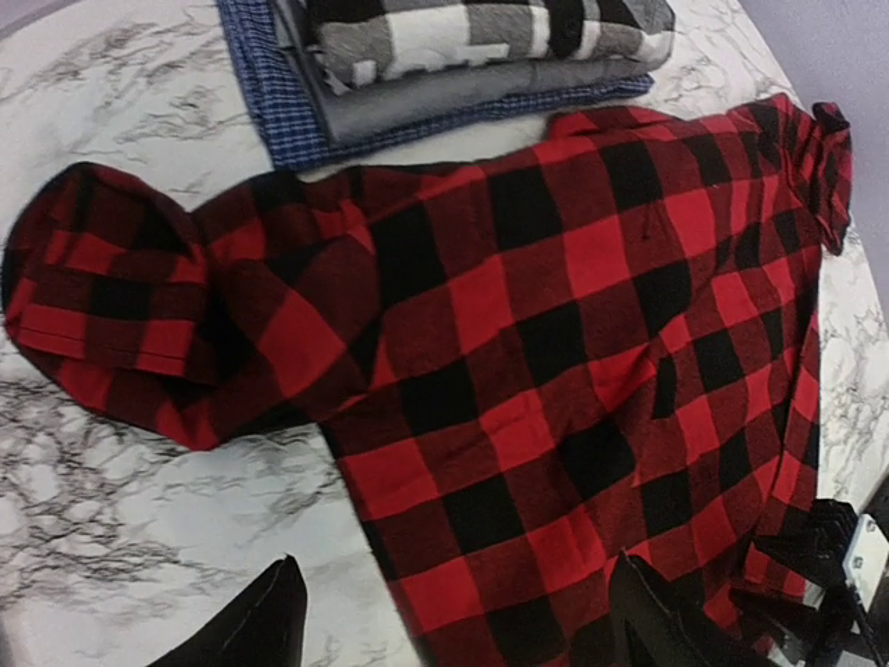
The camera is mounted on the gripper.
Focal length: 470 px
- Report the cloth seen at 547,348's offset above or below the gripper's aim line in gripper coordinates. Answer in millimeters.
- It's 26 mm down.
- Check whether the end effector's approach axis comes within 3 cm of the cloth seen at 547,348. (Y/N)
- N
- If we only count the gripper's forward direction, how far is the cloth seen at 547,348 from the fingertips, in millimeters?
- Still 178 mm.
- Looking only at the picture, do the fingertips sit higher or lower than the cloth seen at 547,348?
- The fingertips are lower in the picture.
